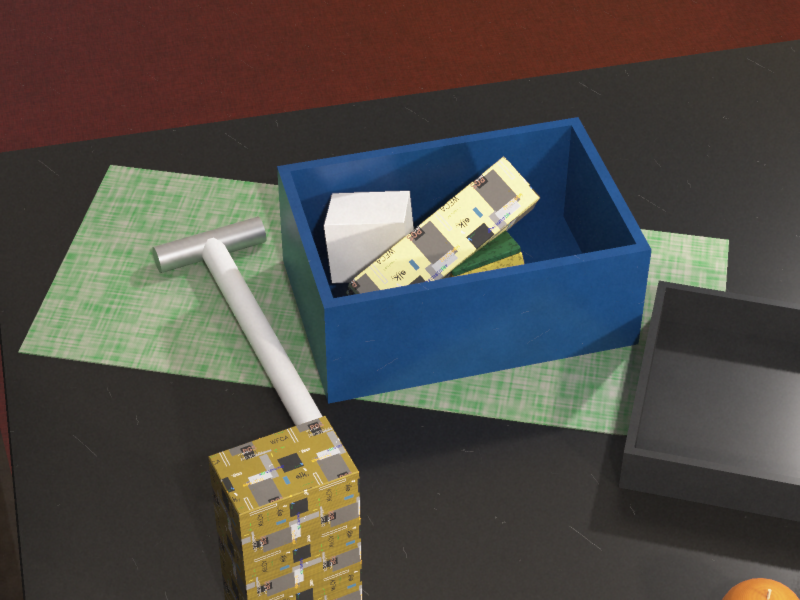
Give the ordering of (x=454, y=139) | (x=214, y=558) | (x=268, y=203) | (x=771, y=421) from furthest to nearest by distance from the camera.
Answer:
(x=268, y=203), (x=454, y=139), (x=771, y=421), (x=214, y=558)

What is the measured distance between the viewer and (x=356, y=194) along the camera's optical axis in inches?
63.00

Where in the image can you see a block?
[364,229]

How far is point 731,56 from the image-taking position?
192.3cm

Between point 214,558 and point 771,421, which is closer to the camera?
point 214,558

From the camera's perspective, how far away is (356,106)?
73.01 inches

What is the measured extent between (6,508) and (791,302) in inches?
37.99

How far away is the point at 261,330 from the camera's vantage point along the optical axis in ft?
5.125

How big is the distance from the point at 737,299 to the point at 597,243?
14.6 cm

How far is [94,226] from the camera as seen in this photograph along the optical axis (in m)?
1.706

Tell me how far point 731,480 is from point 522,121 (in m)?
0.562

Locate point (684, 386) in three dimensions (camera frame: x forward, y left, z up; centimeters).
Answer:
(154.2, -26.1, -7.9)

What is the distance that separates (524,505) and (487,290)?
0.191 metres

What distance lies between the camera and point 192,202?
1734 mm

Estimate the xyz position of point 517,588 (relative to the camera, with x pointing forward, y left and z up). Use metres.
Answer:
(1.383, -0.097, -0.237)

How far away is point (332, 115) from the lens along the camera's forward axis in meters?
1.843

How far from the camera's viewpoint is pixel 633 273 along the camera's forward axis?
151.8 centimetres

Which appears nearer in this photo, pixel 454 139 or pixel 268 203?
pixel 454 139

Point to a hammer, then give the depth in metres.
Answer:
(242, 303), 1.589 metres
